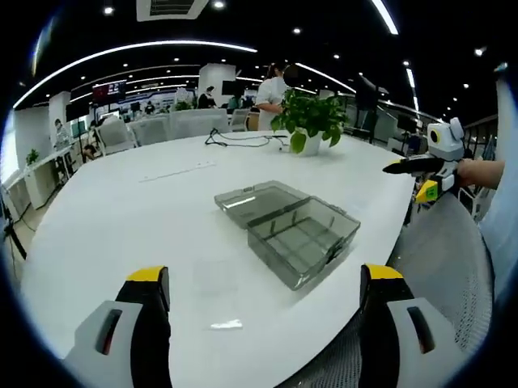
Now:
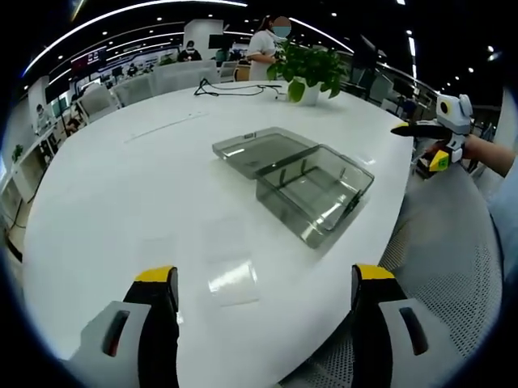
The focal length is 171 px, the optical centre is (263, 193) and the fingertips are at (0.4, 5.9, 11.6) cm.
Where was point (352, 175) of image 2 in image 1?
[340, 223]
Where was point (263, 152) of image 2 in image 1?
[259, 204]
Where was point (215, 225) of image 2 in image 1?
[209, 265]
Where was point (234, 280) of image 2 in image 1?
[221, 313]
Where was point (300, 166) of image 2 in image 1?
[291, 217]
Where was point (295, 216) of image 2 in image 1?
[278, 263]
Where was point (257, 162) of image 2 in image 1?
[252, 213]
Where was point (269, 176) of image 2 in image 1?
[258, 227]
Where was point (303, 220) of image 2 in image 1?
[284, 267]
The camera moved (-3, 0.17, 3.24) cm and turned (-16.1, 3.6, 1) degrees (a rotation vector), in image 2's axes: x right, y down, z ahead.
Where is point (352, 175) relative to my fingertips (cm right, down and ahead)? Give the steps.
Match in image 1: (340, 223)
Lens distortion: too large to triangulate
Estimated depth ≈ 26.3 cm
Right of the camera ≈ 15.2 cm
Down from the camera ≈ -3.0 cm
From the fingertips = (right, down, depth) - fingertips = (15.2, -3.0, 26.3) - (0.4, 5.9, 11.6) = (14.8, -8.9, 14.7) cm
Between the fingers? no
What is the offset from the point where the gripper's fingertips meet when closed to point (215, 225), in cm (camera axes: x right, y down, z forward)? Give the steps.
Match in image 1: (209, 265)
Lens distortion: too large to triangulate
Estimated depth ≈ 20.2 cm
Right of the camera ≈ -5.8 cm
Down from the camera ≈ 4.0 cm
From the fingertips = (right, down, depth) - fingertips = (-5.8, 4.0, 20.2) - (0.4, 5.9, 11.6) = (-6.2, -1.9, 8.6) cm
Between the fingers? no
